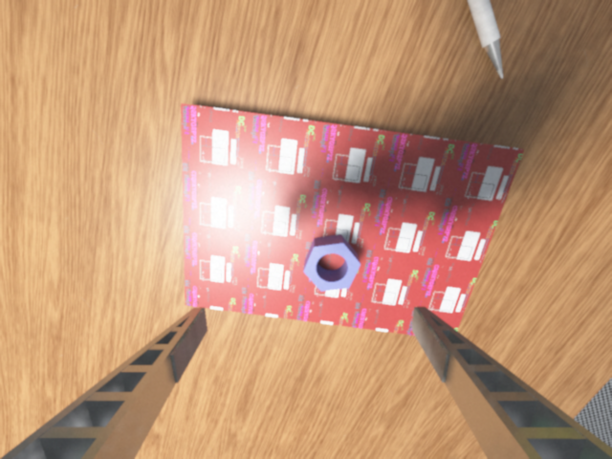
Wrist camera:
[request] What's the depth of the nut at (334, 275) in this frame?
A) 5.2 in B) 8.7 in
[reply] B
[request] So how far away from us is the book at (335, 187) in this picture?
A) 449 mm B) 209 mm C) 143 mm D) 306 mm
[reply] B
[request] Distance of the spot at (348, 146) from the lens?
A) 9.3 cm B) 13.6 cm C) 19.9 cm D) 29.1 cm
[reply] C
